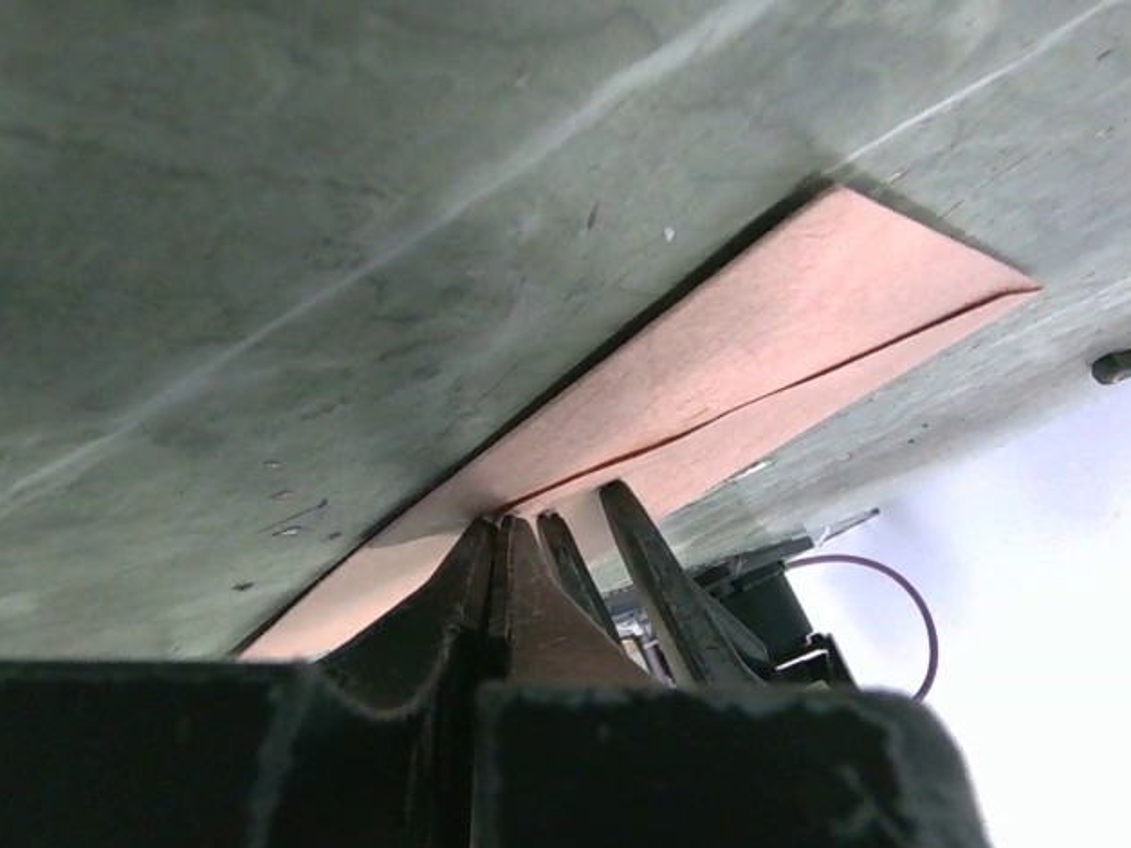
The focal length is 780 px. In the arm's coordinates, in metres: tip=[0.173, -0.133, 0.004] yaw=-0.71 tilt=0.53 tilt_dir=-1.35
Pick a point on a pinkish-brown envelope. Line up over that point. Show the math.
Pinkish-brown envelope: pixel (859, 289)
Going straight down, the gripper lands at: (492, 516)
Gap right in the picture ≈ 0.062 m
Gap up in the picture ≈ 0.043 m
Picture right, in the arm's axes = (cos(yaw), sin(yaw)) = (cos(-0.71), sin(-0.71)) = (0.758, -0.652)
Picture up, in the arm's axes = (-sin(yaw), cos(yaw)) = (0.652, 0.758)
Move = gap right × picture right + gap up × picture up = 0.062 × (0.758, -0.652) + 0.043 × (0.652, 0.758) = (0.075, -0.008) m
Goal = tip + move = (0.173, -0.133) + (0.075, -0.008) = (0.248, -0.141) m
Distance to move = √(0.075² + (-0.008)²) = 0.075 m
Lined up already (within 0.02 m)? 0.075 ≥ 0.02, so no
